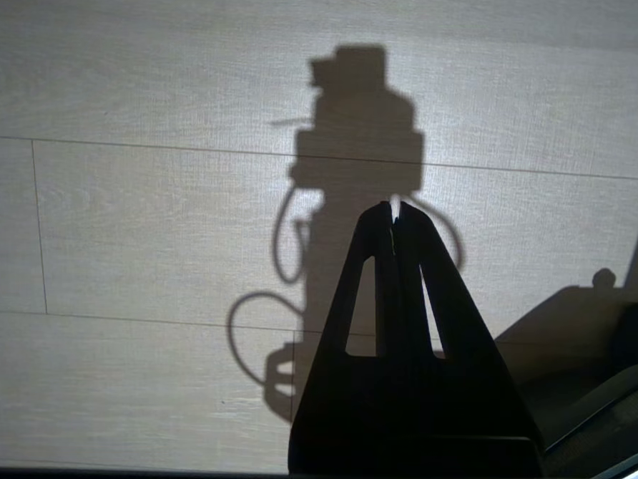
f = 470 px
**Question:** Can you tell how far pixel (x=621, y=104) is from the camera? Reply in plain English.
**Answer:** Close to 17.9 inches.

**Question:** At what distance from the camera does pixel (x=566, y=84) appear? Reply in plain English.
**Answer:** I'd estimate 17.9 inches.

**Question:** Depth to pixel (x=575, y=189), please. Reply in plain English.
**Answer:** Depth: 18.8 inches.

